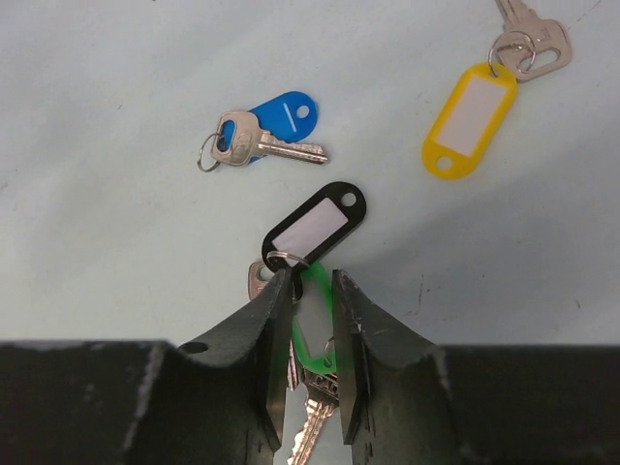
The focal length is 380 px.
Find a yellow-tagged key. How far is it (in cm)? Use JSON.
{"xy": [469, 113], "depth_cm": 14.7}
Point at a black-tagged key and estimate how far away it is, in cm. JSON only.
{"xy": [315, 226], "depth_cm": 15.5}
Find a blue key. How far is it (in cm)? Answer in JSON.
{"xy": [276, 122], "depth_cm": 16.4}
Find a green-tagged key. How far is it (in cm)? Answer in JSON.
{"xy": [312, 329], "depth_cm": 15.4}
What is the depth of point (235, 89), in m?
0.172
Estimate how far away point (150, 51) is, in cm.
18.4
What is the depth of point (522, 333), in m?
0.139
